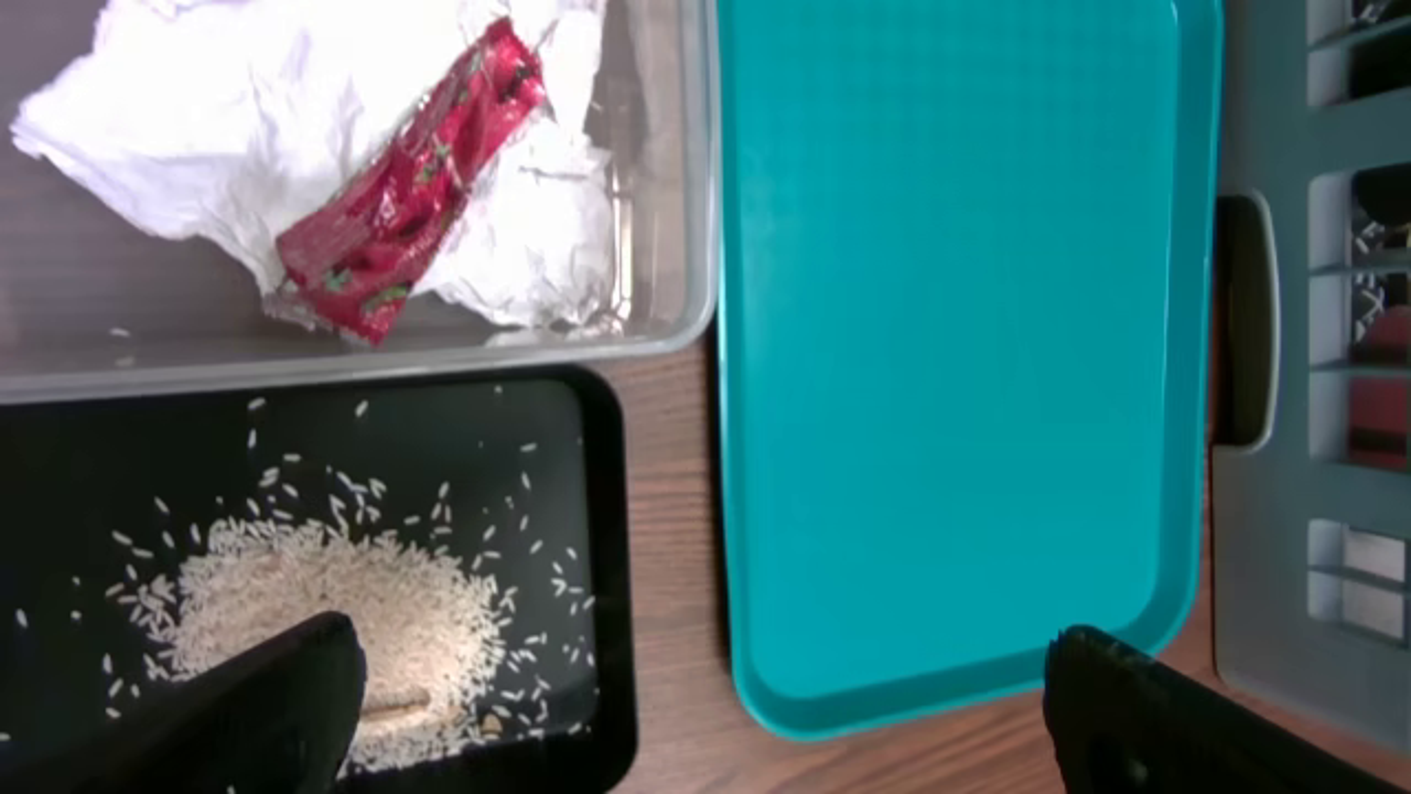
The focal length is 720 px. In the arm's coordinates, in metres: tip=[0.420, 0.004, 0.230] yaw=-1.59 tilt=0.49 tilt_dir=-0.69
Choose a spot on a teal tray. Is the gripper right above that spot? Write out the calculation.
Teal tray: at (966, 140)
Spot straight below the gripper: (538, 433)
Offset right in the image: about 0.218 m
Offset up in the image: about 0.149 m
Image right, in the arm's axes = (cos(yaw), sin(yaw)) = (cos(-1.59), sin(-1.59)) = (-0.019, -1.000)
Image up, in the arm's axes = (-sin(yaw), cos(yaw)) = (1.000, -0.019)
Move = offset right * image right + offset up * image up = 0.218 * (-0.019, -1.000) + 0.149 * (1.000, -0.019) = (0.145, -0.221) m
Target = tip + move = (0.420, 0.004) + (0.145, -0.221) = (0.565, -0.217) m
Distance to move = sqrt(0.145^2 + (-0.221)^2) = 0.264 m
Lined up (within 0.02 m)? 0.264 >= 0.02, so no
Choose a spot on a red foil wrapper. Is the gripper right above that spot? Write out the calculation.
Red foil wrapper: at (360, 250)
Spot straight below the gripper: (538, 433)
Offset right in the image: about -0.063 m
Offset up in the image: about 0.071 m
Image right, in the arm's axes = (cos(yaw), sin(yaw)) = (cos(-1.59), sin(-1.59)) = (-0.019, -1.000)
Image up, in the arm's axes = (-sin(yaw), cos(yaw)) = (1.000, -0.019)
Move = offset right * image right + offset up * image up = -0.063 * (-0.019, -1.000) + 0.071 * (1.000, -0.019) = (0.072, 0.062) m
Target = tip + move = (0.420, 0.004) + (0.072, 0.062) = (0.492, 0.066) m
Distance to move = sqrt(0.072^2 + 0.062^2) = 0.095 m
Lined up (within 0.02 m)? 0.095 >= 0.02, so no
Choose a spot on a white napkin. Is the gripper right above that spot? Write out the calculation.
White napkin: at (232, 102)
Spot straight below the gripper: (538, 433)
Offset right in the image: about -0.109 m
Offset up in the image: about 0.125 m
Image right, in the arm's axes = (cos(yaw), sin(yaw)) = (cos(-1.59), sin(-1.59)) = (-0.019, -1.000)
Image up, in the arm's axes = (-sin(yaw), cos(yaw)) = (1.000, -0.019)
Move = offset right * image right + offset up * image up = -0.109 * (-0.019, -1.000) + 0.125 * (1.000, -0.019) = (0.127, 0.107) m
Target = tip + move = (0.420, 0.004) + (0.127, 0.107) = (0.547, 0.111) m
Distance to move = sqrt(0.127^2 + 0.107^2) = 0.166 m
Lined up (within 0.02 m)? 0.166 >= 0.02, so no
